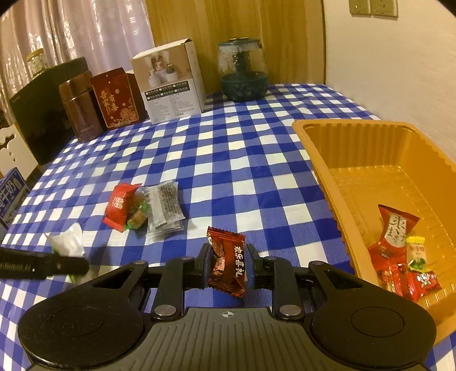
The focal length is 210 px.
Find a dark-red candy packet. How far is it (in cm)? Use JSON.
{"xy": [228, 262], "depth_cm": 13.4}
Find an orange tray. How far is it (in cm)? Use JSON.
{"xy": [322, 171], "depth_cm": 17.8}
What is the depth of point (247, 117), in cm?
43.9
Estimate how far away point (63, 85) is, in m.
0.396
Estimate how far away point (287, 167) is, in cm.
29.6
